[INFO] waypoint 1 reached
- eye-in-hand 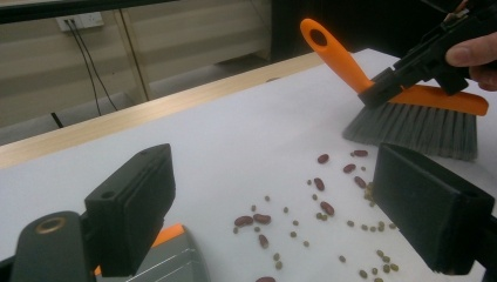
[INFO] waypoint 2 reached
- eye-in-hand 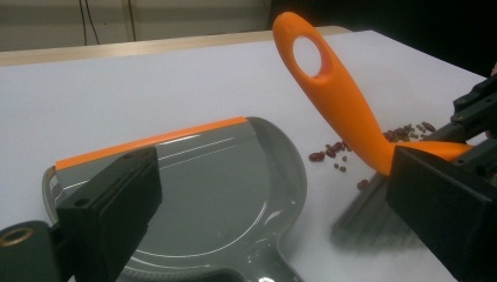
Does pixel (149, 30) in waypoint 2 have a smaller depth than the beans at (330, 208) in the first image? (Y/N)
N
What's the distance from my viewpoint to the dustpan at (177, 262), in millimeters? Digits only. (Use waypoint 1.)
203
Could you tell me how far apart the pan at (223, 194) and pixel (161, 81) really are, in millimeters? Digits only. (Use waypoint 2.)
188
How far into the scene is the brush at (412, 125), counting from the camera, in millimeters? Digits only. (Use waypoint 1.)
337
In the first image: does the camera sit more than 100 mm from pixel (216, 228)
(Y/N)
Y
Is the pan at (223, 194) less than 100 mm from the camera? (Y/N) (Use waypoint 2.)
N
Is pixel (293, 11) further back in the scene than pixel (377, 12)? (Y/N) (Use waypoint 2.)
Y
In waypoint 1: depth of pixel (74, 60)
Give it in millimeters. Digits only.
1144
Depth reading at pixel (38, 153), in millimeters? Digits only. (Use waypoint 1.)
351
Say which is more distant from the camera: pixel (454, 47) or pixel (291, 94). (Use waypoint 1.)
pixel (291, 94)
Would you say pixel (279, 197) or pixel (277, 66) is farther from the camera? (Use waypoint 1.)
pixel (277, 66)
